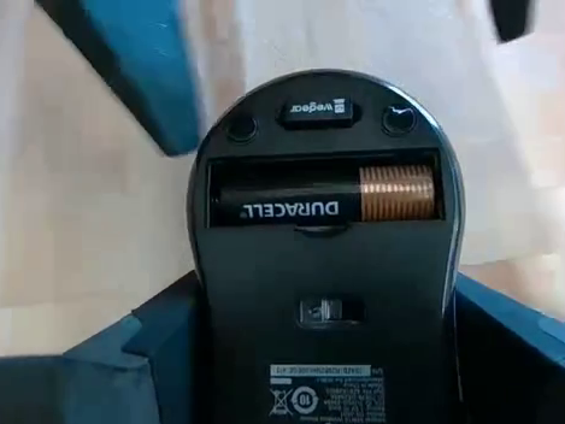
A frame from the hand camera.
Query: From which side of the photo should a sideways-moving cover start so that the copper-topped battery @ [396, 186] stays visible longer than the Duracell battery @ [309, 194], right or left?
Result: left
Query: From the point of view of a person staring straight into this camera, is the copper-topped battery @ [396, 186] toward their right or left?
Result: left
